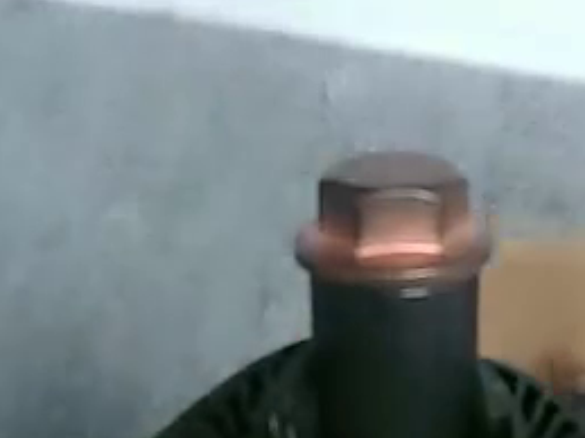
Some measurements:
Judging by eye, the copper hex-head bolt @ (394, 220) is 10.6 centimetres from the camera.
The actual distance between the copper hex-head bolt @ (394, 220) and the black cylindrical sleeve @ (394, 369) is close to 1.7 centimetres.
The vector from the surface at (509, 100) to the surface at (513, 21) has a length of 3.3 centimetres.
When the black cylindrical sleeve @ (394, 369) and the surface at (184, 159) are compared by camera distance, the farther is the surface at (184, 159).
